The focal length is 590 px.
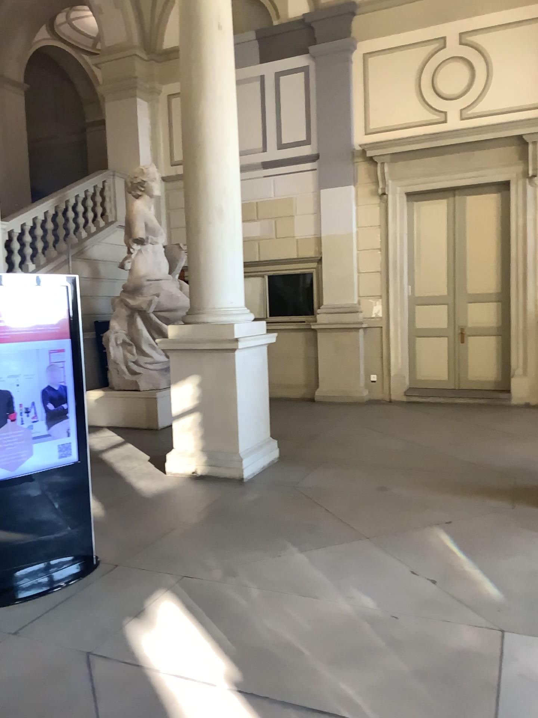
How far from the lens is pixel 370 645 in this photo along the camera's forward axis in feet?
8.94

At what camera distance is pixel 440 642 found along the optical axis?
107 inches

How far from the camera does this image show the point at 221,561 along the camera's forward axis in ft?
12.1

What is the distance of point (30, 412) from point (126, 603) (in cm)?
123

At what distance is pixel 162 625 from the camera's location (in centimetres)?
294

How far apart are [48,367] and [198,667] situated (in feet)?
6.26

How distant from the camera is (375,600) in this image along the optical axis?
10.3 feet

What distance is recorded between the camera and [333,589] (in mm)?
3264

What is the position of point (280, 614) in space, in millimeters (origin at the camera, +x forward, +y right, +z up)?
(3021, 63, -1336)

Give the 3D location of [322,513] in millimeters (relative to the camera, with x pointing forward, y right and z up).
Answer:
(4488, 411, -1223)

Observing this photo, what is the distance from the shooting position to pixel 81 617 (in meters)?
3.06

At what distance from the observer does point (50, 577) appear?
335cm

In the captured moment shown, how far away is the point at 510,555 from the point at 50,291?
320 cm

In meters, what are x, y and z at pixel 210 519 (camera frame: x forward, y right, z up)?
(4.43, -0.43, -1.25)

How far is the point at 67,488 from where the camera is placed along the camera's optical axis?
3.59m
